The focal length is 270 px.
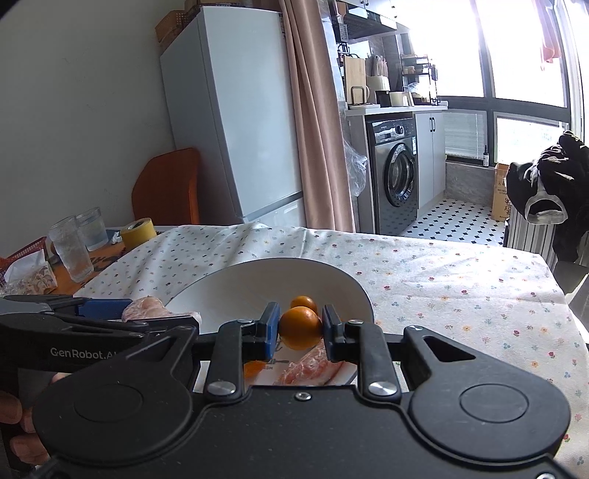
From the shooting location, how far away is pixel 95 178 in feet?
3.297

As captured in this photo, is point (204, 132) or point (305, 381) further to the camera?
point (204, 132)

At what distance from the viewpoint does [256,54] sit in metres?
0.884

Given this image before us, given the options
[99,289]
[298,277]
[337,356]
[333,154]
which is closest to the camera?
[337,356]

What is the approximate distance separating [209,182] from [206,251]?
72.6 centimetres

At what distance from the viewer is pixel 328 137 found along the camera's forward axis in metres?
1.162

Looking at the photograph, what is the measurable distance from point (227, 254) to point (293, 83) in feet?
2.998

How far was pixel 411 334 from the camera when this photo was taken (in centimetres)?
8.3

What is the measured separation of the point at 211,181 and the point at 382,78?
1551 millimetres

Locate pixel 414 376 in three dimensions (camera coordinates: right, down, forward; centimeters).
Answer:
(3.3, 4.0, 7.0)

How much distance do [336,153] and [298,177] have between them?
0.210m

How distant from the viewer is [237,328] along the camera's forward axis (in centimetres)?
9.0

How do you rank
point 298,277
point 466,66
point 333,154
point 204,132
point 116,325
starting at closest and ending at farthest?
point 116,325, point 298,277, point 204,132, point 333,154, point 466,66

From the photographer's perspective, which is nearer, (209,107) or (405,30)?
(209,107)

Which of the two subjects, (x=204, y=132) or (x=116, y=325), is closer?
(x=116, y=325)

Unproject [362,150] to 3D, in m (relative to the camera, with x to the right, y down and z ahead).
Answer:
(0.335, -0.521, 1.455)

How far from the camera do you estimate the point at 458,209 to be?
7.009 feet

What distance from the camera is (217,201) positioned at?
42.79 inches

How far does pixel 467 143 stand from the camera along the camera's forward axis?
215.4 cm

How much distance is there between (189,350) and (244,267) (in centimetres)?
23.3

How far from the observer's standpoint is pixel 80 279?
0.423 m

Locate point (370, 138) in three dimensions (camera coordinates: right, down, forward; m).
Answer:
(0.383, -0.594, 1.448)

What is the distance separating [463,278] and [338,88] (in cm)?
116.6
